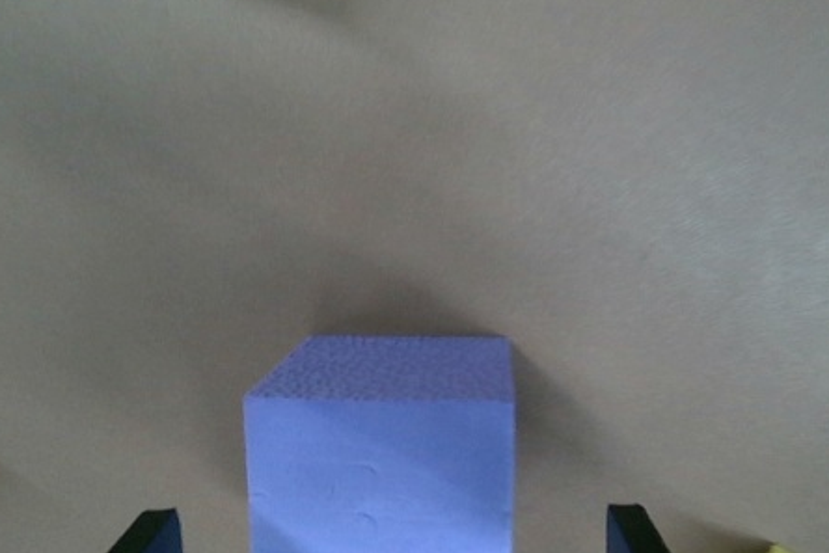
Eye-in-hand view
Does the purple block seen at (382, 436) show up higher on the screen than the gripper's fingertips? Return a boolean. True
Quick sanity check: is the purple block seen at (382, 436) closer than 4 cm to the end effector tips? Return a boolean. True
